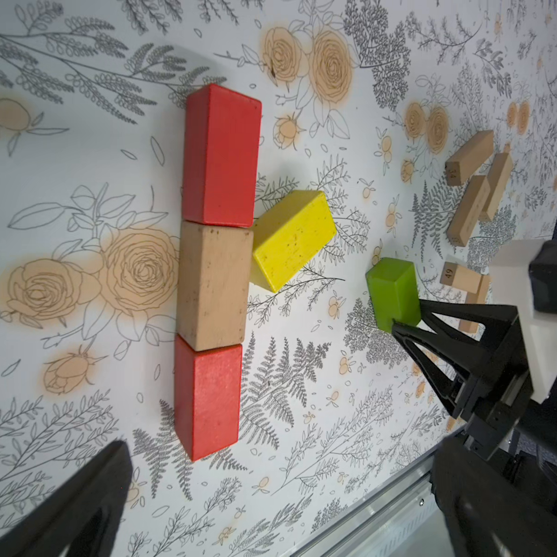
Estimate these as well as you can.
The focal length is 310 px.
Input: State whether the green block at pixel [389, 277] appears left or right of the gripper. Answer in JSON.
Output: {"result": "right"}
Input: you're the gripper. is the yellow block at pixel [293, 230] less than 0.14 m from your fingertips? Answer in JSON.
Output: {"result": true}
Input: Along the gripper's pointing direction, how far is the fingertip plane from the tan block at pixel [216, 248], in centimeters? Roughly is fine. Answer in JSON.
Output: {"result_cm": 8}
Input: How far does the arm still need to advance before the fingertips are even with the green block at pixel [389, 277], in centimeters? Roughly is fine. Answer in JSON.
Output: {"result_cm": 17}
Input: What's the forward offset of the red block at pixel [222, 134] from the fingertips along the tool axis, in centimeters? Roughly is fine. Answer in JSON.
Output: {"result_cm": 9}
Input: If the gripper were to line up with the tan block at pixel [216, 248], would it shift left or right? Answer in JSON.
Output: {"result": "left"}
